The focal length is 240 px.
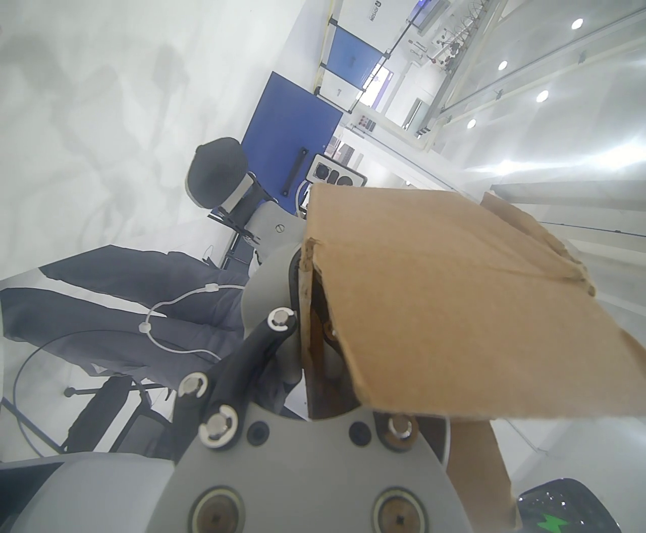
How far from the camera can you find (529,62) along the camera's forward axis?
361.9 cm

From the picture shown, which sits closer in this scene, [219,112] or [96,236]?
[96,236]

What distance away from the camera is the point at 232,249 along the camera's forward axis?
4244mm

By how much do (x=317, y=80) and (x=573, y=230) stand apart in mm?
5460

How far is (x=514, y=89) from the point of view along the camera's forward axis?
400.7 cm

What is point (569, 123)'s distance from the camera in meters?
3.400

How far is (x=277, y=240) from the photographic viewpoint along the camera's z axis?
0.756 feet

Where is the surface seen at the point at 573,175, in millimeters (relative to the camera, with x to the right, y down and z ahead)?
(4100, -1423, 3487)

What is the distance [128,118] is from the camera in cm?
20.6

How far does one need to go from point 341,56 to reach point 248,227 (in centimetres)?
514.3

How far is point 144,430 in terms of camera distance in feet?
4.823

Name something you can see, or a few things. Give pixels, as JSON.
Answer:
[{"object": "brown cardboard carton", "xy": [454, 313]}]

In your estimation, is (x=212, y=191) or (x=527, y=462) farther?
(x=527, y=462)

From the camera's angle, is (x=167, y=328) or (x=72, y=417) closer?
(x=167, y=328)

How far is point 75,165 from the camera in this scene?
0.578 ft

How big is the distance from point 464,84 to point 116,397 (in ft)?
23.338

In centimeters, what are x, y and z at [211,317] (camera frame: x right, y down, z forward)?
(-34.6, 17.4, 81.3)

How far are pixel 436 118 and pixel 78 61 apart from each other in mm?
6668
